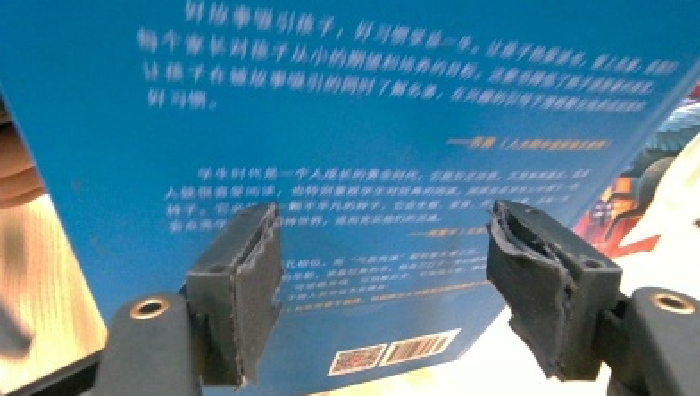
* **estimated depth of the blue book located at [377, 136]:** 4.2 inches.
* **the point at [216, 116] depth value:** 3.6 inches.
* **sensor-to-point at [486, 118] distance:** 4.4 inches.
